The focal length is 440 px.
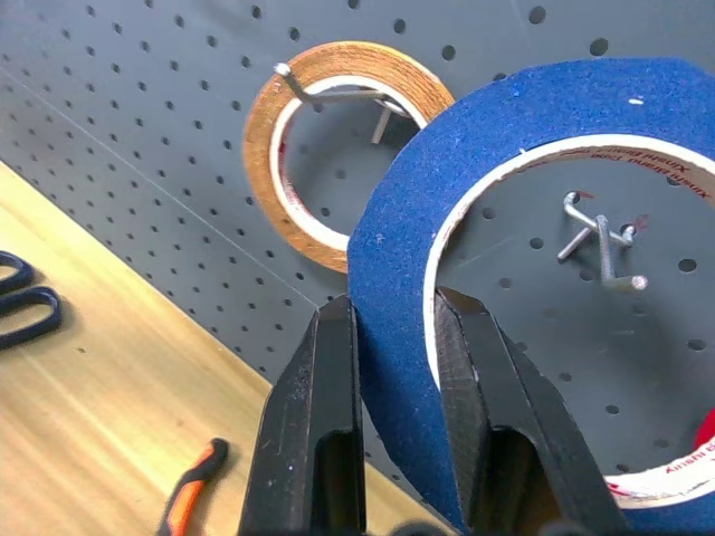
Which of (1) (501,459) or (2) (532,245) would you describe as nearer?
(1) (501,459)

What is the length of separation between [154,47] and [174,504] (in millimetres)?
259

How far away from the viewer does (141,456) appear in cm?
26.5

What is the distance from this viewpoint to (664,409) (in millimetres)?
189

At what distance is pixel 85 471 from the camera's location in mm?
250

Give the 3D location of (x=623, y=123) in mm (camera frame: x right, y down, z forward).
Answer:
(57, -31, 92)

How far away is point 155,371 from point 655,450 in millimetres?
296

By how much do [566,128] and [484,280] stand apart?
4.68 inches

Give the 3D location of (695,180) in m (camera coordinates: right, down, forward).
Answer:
(0.076, -0.020, 0.097)

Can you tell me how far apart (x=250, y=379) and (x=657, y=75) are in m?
0.30

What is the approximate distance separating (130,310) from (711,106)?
351 mm

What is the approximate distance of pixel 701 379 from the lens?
0.18 metres

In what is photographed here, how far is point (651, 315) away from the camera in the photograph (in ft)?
0.58

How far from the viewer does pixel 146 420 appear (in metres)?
0.28

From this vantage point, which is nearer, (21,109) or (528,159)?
(528,159)

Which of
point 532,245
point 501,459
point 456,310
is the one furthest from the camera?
point 532,245

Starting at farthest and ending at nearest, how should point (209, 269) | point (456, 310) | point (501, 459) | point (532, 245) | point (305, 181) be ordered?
point (209, 269), point (305, 181), point (532, 245), point (456, 310), point (501, 459)

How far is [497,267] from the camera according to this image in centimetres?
20.0

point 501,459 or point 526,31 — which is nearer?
point 501,459

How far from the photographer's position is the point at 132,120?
27.5 cm

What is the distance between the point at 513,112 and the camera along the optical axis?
0.10 m

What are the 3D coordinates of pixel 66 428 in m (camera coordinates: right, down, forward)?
(-0.172, 0.097, 0.262)

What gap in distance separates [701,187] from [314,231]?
0.15 metres
